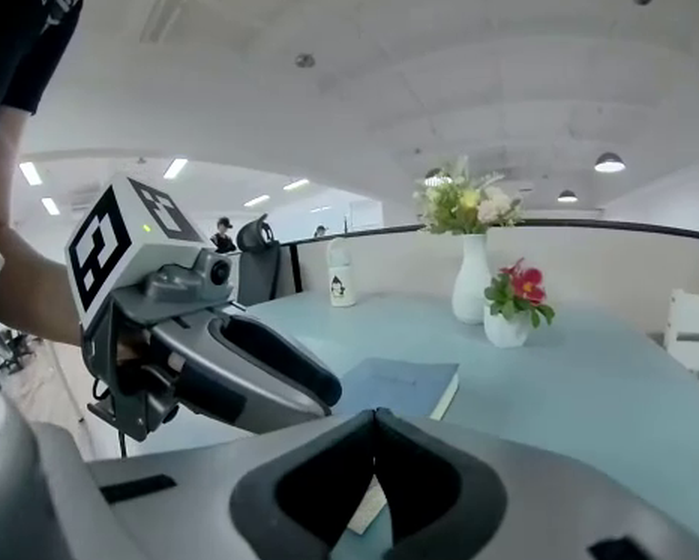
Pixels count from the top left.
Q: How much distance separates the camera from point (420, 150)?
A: It's about 4420 millimeters away.
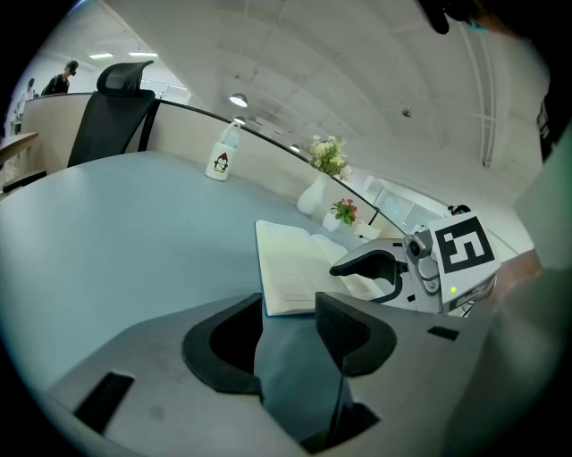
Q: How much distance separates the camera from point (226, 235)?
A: It's about 205 millimeters away.
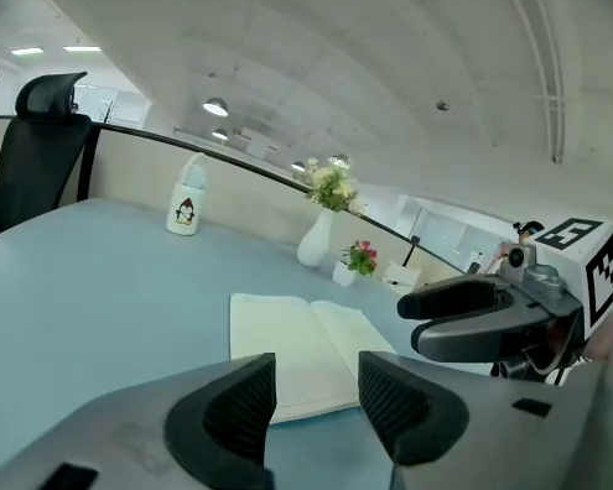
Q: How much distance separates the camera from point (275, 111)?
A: It's about 4556 millimeters away.
